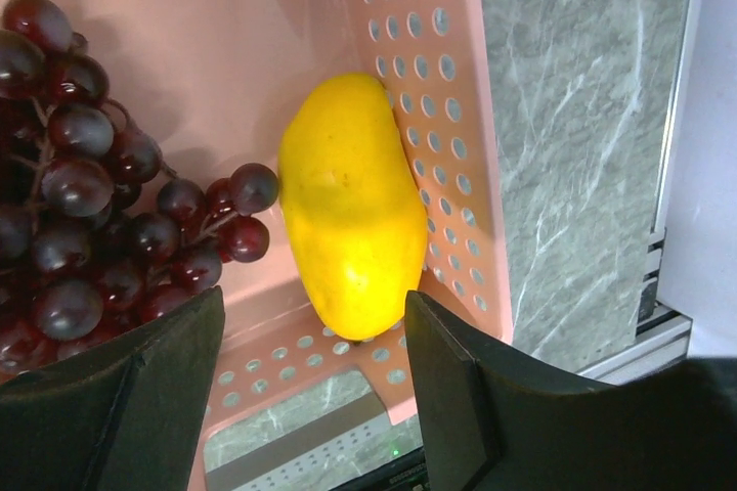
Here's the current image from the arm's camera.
> The oblong yellow fruit at pixel [351, 205] is the goal: which vertical direction on screen gets the pink basket at pixel [216, 63] there?
(A) up
(B) down
B
> Compared with the pink basket at pixel [216, 63], is the oblong yellow fruit at pixel [351, 205] further right or left in the photo?
(A) left
(B) right
B
> Moving forward 6cm, would the gripper's fingertips go farther than the oblong yellow fruit at pixel [351, 205]?
(A) Yes
(B) No
A
